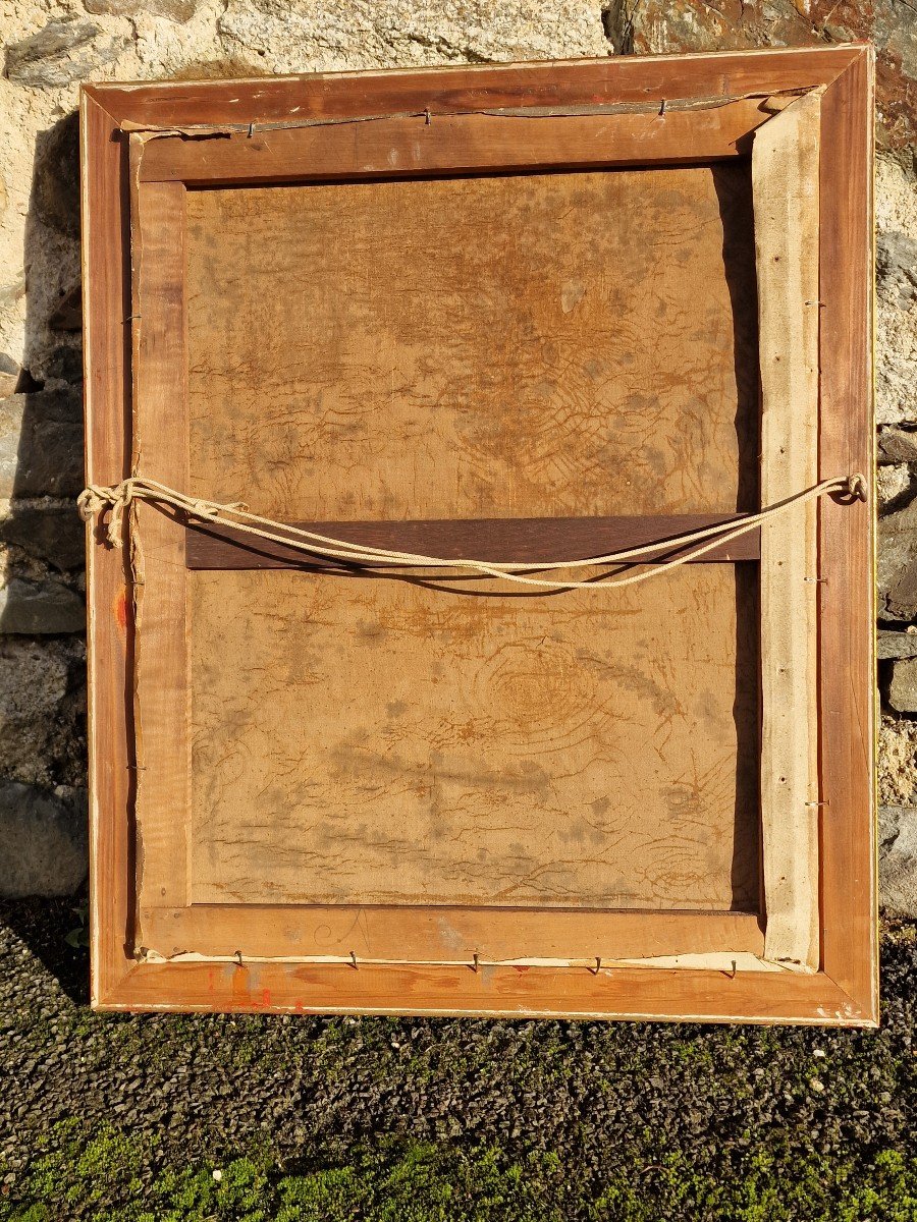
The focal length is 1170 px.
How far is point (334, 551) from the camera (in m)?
0.988
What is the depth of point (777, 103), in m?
0.958
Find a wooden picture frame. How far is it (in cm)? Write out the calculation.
Location: (793, 558)
Endpoints: (484, 67), (491, 1013)
Size in the image = sqrt((491 - 484)**2 + (1013 - 67)**2) = 946 px
Actual size ~ 79.7 cm
Depth = focal length * actual size / size in the image = 1170 * 79.7 / 946 = 98.6 cm
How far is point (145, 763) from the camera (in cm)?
100.7
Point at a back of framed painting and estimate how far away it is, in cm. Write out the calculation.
Location: (479, 539)
Endpoints: (472, 1008), (487, 69)
Size in the image = sqrt((487 - 472)**2 + (1008 - 69)**2) = 939 px
Actual size ~ 80.4 cm
Depth = focal length * actual size / size in the image = 1170 * 80.4 / 939 = 100.2 cm
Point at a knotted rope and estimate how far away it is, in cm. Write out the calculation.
Location: (414, 560)
Endpoints: (84, 517), (860, 499)
Size in the image = sqrt((860 - 84)**2 + (517 - 499)**2) = 776 px
Actual size ~ 65.8 cm
Depth = focal length * actual size / size in the image = 1170 * 65.8 / 776 = 99.2 cm
